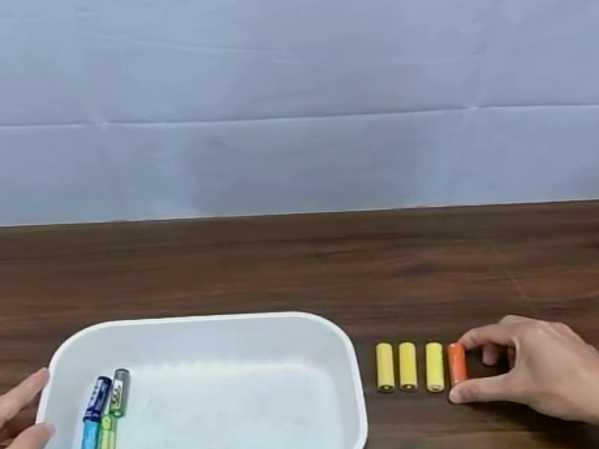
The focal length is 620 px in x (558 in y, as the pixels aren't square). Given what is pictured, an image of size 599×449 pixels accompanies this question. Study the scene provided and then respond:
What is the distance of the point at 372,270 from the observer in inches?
25.66

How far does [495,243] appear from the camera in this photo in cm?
68.6

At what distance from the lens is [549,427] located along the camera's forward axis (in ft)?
1.669

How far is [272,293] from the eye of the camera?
2.049 feet

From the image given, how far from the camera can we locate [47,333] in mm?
599

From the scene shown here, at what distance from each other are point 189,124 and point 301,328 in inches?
9.88

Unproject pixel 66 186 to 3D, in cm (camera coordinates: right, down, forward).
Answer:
(-26.2, -4.7, 69.3)

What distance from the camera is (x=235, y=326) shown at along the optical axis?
561 millimetres

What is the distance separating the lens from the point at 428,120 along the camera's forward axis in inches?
25.38

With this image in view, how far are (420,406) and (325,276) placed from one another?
18.2 centimetres

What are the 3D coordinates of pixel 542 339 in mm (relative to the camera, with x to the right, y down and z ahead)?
(184, 98, 483)

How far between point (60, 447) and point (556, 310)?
473 mm

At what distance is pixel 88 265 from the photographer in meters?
0.675

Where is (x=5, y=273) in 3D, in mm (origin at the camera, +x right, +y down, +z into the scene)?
(-331, 60, 674)

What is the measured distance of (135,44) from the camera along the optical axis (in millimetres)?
550
